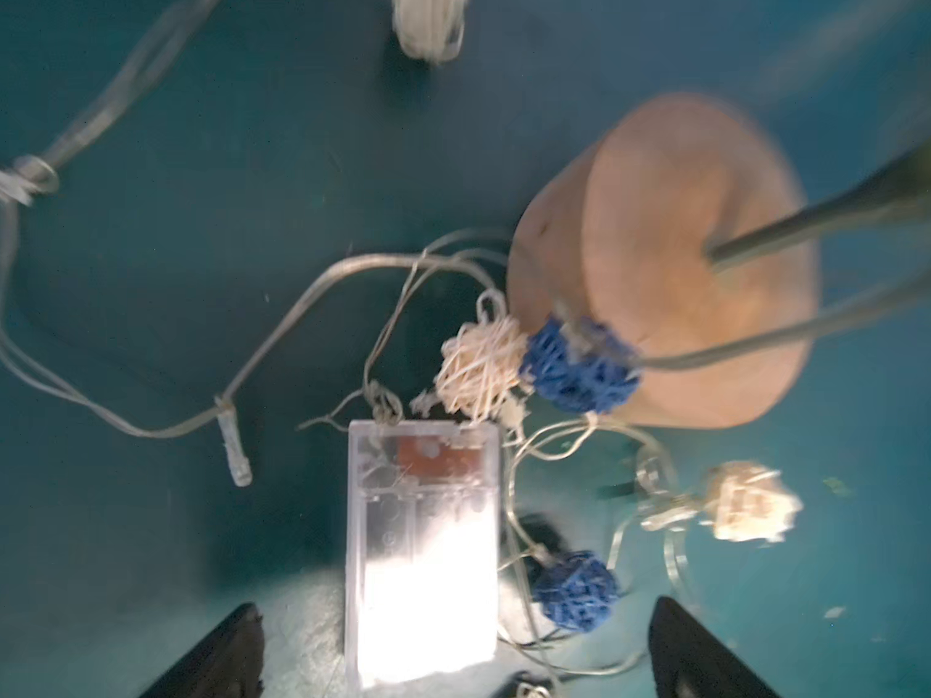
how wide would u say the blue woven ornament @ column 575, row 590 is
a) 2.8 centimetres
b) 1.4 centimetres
a
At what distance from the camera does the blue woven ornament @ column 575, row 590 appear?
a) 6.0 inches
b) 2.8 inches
a
